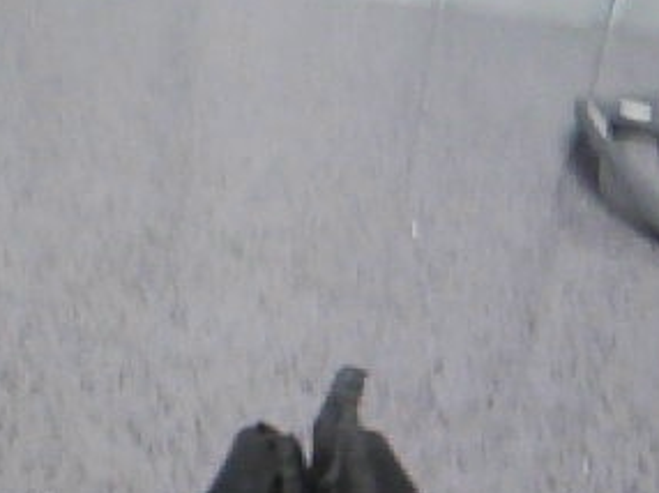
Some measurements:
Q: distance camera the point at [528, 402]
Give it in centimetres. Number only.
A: 30
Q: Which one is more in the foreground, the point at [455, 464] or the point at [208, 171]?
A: point at [455, 464]
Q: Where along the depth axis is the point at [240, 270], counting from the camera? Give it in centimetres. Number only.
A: 36
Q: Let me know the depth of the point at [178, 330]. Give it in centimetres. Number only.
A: 32
